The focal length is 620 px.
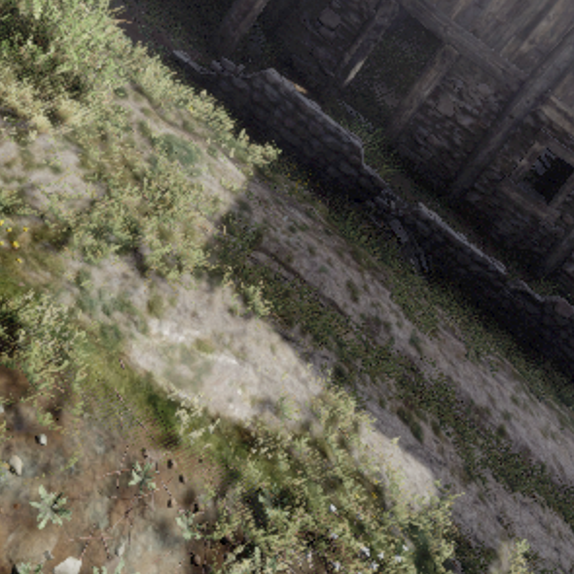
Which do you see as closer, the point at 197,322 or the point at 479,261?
the point at 197,322

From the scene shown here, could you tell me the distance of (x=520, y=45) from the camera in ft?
35.2

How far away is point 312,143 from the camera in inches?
348

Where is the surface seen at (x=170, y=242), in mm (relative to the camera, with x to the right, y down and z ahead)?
(-1062, -453, 5860)

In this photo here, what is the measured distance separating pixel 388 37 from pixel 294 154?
29.9ft

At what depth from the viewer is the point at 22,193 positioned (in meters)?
5.07

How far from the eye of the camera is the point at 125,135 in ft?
21.4

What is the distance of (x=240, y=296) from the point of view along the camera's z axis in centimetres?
599

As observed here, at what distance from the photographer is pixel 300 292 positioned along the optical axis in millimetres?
6675

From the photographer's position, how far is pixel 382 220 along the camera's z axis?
836 cm

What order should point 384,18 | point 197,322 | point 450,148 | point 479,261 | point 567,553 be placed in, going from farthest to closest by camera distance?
point 450,148
point 384,18
point 479,261
point 567,553
point 197,322

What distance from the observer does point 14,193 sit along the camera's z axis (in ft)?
16.5

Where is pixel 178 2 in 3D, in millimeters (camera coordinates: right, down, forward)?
(-1892, -4912, 10144)

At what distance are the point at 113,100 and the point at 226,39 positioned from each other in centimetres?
353

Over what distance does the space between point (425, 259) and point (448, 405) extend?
2861 mm

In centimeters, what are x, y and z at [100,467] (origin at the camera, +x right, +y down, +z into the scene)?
(-113, 106, 425)

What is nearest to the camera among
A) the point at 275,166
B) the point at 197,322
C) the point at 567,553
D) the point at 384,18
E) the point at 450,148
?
the point at 197,322

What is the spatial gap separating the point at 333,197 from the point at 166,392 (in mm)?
4162

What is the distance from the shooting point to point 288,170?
8216 mm

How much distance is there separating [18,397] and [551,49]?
10.5 metres

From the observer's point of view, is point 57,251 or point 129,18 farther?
point 129,18

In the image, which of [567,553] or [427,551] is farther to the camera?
[567,553]

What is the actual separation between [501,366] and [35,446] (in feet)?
20.1
